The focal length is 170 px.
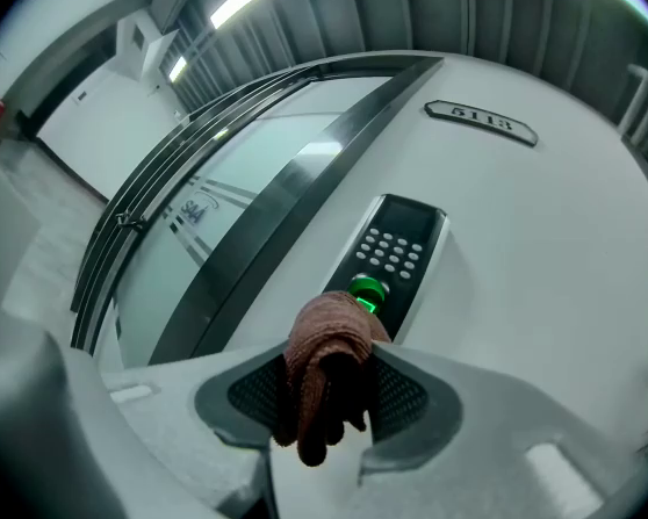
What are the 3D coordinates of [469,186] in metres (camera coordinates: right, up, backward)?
(0.200, 0.099, -0.186)

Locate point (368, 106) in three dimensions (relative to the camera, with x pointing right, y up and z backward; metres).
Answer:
(0.090, 0.314, -0.282)

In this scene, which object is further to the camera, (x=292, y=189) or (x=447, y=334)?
(x=292, y=189)

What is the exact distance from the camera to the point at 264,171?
441mm

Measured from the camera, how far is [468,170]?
0.648 ft

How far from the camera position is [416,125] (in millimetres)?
274

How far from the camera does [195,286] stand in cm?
19.6

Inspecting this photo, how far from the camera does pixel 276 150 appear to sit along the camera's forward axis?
0.477m

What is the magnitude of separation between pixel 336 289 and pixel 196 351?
0.167 m

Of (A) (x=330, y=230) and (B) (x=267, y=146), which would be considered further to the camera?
(B) (x=267, y=146)

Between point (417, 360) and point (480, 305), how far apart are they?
0.120 meters

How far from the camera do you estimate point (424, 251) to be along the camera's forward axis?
5.31 inches

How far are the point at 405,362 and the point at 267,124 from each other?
0.894 metres

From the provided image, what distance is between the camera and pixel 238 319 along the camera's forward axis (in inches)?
7.57

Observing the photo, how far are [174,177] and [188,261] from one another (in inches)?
20.58

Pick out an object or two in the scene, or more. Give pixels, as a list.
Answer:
- cloth (325, 361)

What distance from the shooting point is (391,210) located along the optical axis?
16.2cm

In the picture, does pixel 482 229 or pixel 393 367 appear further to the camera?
pixel 482 229
